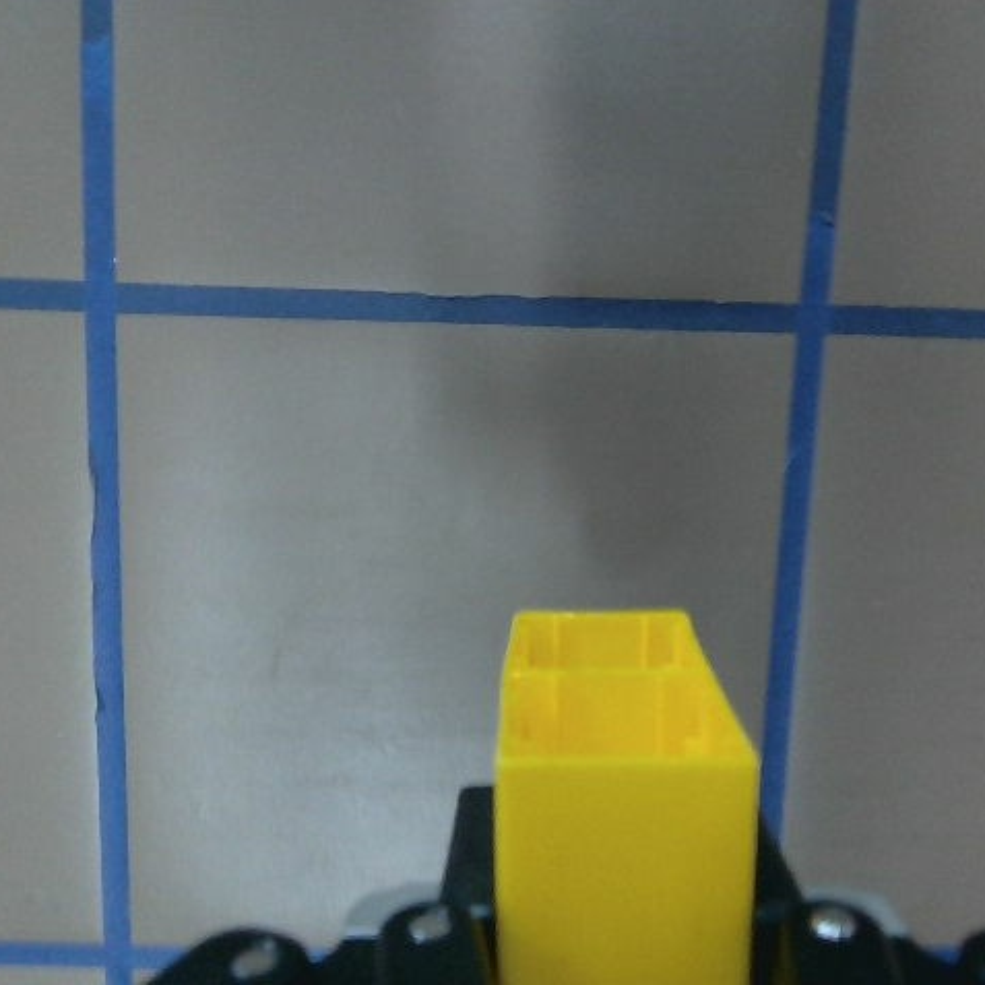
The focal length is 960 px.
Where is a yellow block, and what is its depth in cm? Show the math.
Position in the image: (626, 763)
Edges: (496, 798), (756, 798)
Span in the image = 756 - 496 = 260 px
Physical span ≈ 3.1 cm
Depth = focal length · physical span / span in the image = 960 · 3.1 / 260 = 11.4 cm
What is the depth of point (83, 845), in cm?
34.4
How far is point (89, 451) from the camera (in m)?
0.322
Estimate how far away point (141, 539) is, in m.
0.327
